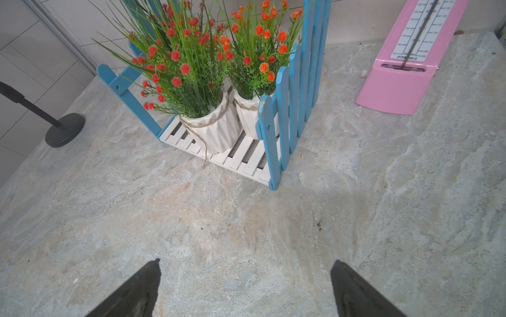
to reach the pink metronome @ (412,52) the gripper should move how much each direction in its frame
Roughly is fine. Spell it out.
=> Right two hundred forty millimetres, up one hundred eleven millimetres, forward two hundred forty millimetres.
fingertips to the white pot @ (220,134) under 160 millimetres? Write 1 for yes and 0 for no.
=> 0
